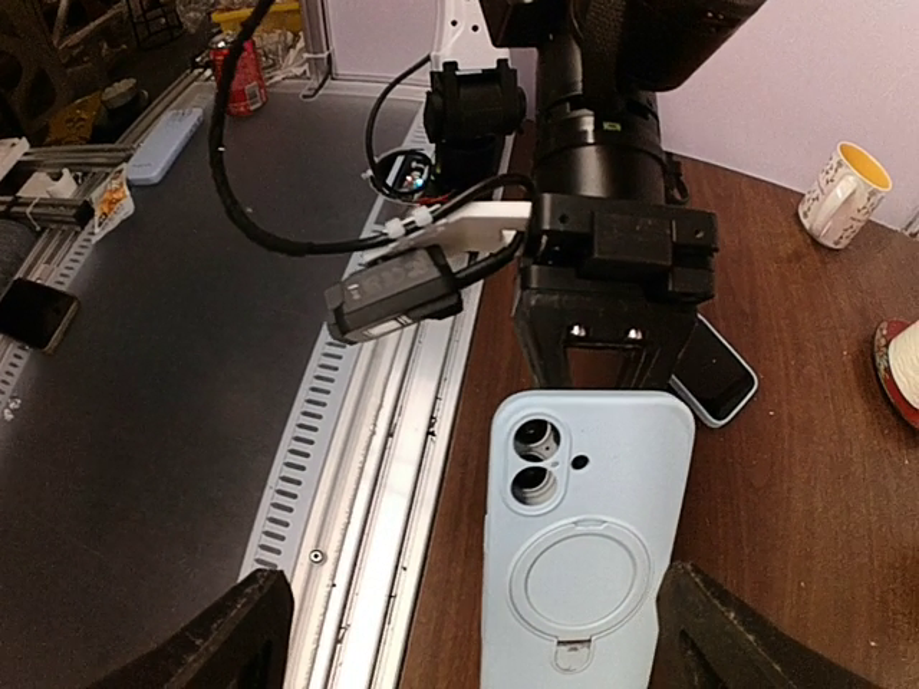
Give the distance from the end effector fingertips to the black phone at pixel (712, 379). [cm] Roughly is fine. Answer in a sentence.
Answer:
The Euclidean distance from the gripper fingertips to the black phone at pixel (712, 379) is 37cm.
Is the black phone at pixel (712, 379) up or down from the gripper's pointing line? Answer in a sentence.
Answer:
To aim directly at the black phone at pixel (712, 379), the end effector must shift, in its own frame, down.
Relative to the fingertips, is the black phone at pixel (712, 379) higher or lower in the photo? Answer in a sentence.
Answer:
The black phone at pixel (712, 379) is higher in the photo.
